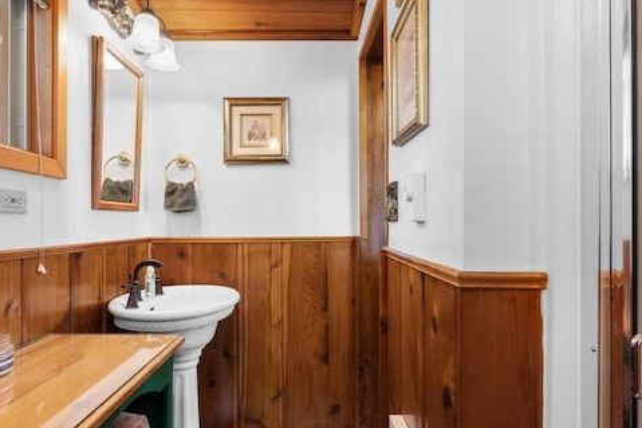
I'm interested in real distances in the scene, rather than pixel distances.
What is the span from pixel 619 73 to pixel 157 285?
1846 millimetres

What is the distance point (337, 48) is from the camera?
2243mm

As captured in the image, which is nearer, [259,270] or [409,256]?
[409,256]

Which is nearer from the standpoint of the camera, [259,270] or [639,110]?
[639,110]

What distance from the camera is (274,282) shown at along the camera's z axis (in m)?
2.15

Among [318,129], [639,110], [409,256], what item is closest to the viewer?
[639,110]

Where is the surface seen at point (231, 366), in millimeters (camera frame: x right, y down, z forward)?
(-490, 831, 2121)

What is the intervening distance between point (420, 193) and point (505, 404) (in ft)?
1.70

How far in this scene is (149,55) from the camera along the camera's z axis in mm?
2035

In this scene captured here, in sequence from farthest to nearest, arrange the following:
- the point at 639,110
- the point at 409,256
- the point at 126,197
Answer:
1. the point at 126,197
2. the point at 409,256
3. the point at 639,110

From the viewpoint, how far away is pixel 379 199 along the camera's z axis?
203cm

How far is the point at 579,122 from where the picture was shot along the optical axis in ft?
2.46

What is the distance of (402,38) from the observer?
3.96ft

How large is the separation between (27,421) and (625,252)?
110 cm

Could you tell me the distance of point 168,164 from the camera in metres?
2.17

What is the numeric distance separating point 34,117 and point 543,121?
1476 millimetres

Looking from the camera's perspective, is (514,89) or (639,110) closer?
(639,110)

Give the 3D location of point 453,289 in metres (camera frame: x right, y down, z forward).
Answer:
(0.27, 0.16, 0.82)

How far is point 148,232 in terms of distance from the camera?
84.1 inches

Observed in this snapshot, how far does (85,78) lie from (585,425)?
1.89 meters

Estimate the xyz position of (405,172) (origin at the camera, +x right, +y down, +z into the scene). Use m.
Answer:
(0.26, -0.13, 1.24)

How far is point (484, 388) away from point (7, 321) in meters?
1.26

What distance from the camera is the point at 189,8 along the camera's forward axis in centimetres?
199
